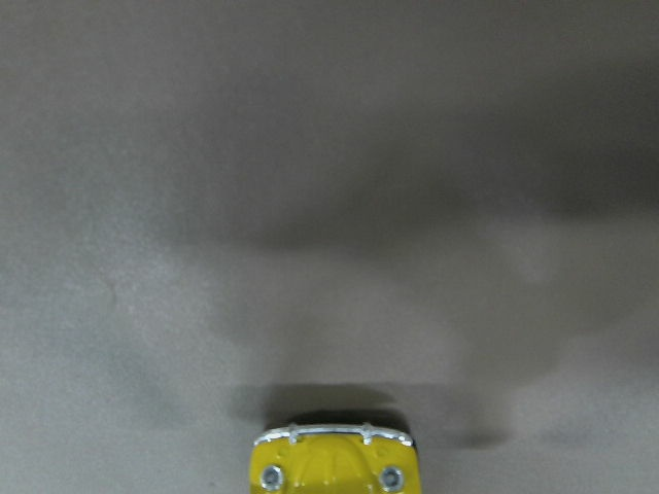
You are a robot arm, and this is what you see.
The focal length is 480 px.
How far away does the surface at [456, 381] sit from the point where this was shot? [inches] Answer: ~4.9 inches.
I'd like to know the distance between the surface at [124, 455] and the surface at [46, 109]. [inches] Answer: ~4.8 inches.
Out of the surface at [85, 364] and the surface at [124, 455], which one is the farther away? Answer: The surface at [124, 455].
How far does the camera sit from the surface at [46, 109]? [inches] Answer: ~3.3 inches.
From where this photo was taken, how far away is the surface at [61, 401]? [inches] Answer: ~5.5 inches.
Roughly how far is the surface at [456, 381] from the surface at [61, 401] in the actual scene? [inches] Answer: ~4.5 inches.
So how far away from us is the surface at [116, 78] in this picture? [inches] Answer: ~3.1 inches.
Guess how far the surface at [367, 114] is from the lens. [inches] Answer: ~3.2 inches.
